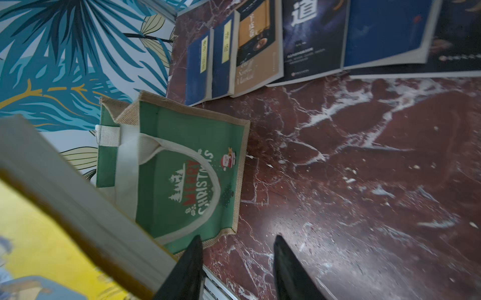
In the gripper's forward direction, the gap from the tips to the brown book @ (259, 65) measures 13.0 inches.
In the wrist view, the vertical jog that puts the tool tip in line with the brown book @ (259, 65) is 2.9 inches up.
Looking down the gripper's axis, the fingertips are behind the white handle @ (152, 145) by 5.8 inches.
Relative to the end effector, the brown book @ (259, 65) falls on the right.
The lateral move that lines the hand up with the white handle @ (152, 145) is 4.6 inches left.
